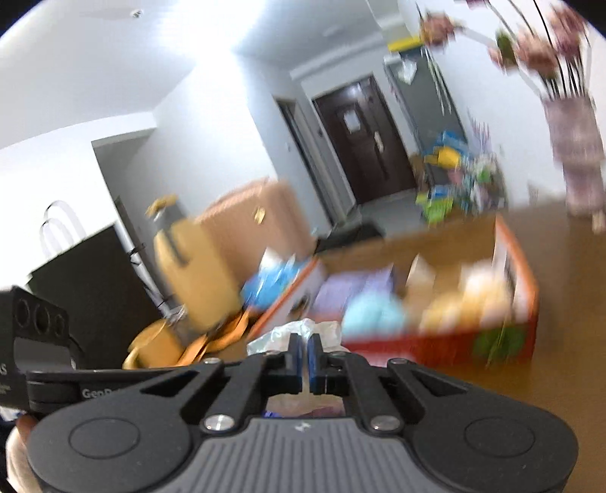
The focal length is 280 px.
Is there a cardboard carton in view? Reply YES or NO. YES
If I'm looking through this camera, how far away is pixel <87, 188>? Give it in meters. ~2.178 meters
